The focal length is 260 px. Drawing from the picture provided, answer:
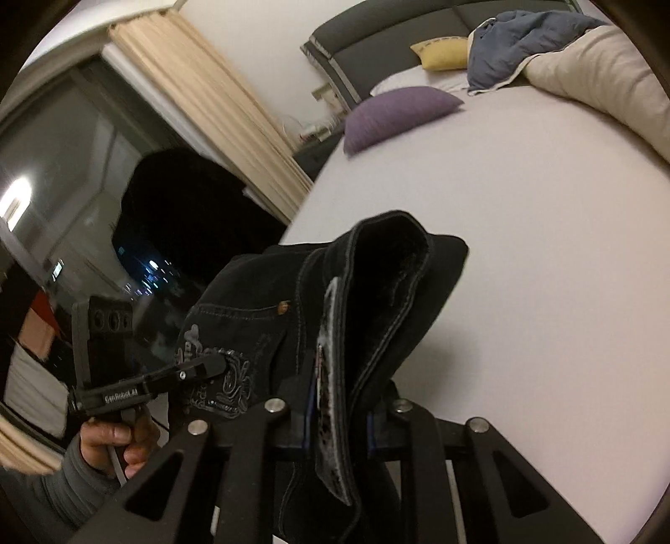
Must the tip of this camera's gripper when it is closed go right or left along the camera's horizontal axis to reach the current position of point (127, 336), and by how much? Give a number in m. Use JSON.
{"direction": "left", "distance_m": 0.212}

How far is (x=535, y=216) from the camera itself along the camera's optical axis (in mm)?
293

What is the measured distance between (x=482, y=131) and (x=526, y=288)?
0.523 metres

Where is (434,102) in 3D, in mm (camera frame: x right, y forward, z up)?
(345, 656, 643)

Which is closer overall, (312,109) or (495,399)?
(495,399)

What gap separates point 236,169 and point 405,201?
138.9 cm

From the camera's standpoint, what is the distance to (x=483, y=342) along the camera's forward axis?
254mm

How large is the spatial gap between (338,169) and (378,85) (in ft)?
3.352

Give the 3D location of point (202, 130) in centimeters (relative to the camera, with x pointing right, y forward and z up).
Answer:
(-84.7, 125.5, 102.5)

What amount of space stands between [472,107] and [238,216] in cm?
115.2

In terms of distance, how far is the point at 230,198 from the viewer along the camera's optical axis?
1.172 m

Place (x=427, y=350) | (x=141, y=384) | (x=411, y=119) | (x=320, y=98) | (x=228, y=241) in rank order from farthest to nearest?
1. (x=320, y=98)
2. (x=228, y=241)
3. (x=411, y=119)
4. (x=427, y=350)
5. (x=141, y=384)

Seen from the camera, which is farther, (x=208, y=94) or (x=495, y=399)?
(x=208, y=94)

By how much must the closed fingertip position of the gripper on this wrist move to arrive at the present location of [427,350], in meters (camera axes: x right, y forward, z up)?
(0.112, 0.163, -0.037)

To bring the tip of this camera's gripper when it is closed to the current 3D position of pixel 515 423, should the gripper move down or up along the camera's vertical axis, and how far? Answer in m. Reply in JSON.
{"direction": "down", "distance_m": 0.095}

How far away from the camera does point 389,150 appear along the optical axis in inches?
28.41

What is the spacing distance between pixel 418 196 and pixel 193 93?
175.4 cm

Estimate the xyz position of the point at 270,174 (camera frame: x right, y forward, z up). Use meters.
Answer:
(-0.453, 1.654, 0.823)

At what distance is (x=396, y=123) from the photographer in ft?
2.407

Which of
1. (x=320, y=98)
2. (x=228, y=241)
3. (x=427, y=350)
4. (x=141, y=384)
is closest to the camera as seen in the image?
(x=141, y=384)

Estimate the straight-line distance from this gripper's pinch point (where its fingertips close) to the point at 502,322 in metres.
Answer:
0.230

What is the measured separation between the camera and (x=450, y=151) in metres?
0.531

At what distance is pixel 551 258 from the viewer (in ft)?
0.809

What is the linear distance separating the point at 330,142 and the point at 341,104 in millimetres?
374

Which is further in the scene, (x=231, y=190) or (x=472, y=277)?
(x=231, y=190)

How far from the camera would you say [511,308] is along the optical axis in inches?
10.00

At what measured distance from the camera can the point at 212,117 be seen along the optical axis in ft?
4.231
